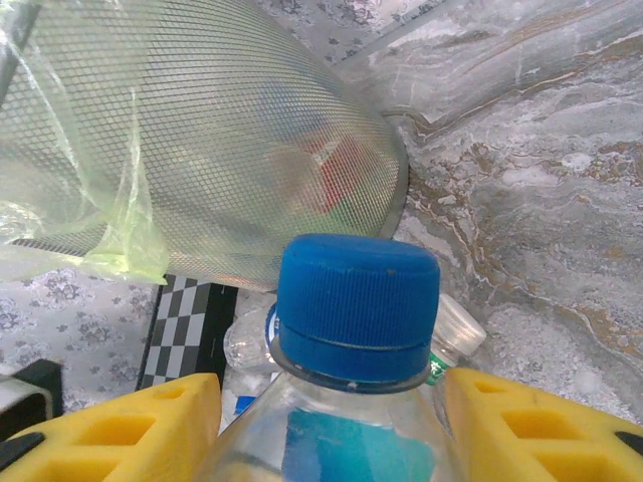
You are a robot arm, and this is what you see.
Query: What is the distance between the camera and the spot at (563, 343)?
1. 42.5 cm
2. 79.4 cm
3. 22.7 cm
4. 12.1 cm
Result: 3. 22.7 cm
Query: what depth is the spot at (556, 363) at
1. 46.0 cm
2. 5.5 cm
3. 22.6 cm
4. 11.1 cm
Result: 3. 22.6 cm
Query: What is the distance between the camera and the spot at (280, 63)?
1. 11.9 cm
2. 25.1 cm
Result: 2. 25.1 cm
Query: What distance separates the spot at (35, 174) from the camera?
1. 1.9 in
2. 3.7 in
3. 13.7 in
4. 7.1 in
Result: 4. 7.1 in
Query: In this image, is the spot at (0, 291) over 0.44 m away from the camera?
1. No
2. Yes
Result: 2. Yes
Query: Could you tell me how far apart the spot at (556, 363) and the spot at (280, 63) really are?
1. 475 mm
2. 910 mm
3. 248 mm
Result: 3. 248 mm
